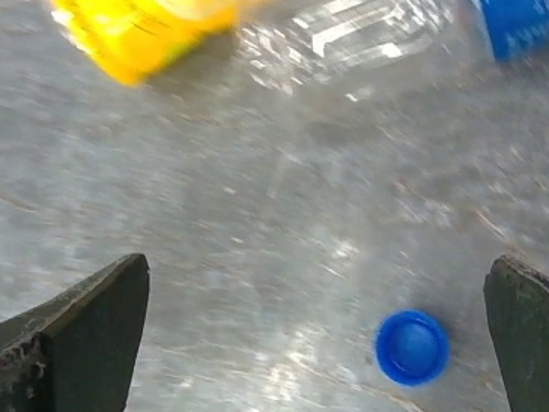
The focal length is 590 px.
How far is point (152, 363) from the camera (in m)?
0.293
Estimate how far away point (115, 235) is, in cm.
31.4
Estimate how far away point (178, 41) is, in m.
0.285
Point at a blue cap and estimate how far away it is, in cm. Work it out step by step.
Location: (411, 345)
Edge pixels: (395, 315), (428, 381)
Size in pixels = √((428 - 395)² + (381 - 315)²) = 74 px
Physical size ≈ 3.0 cm
Depth = focal length · physical size / size in pixels = 590 · 3.0 / 74 = 23.9 cm
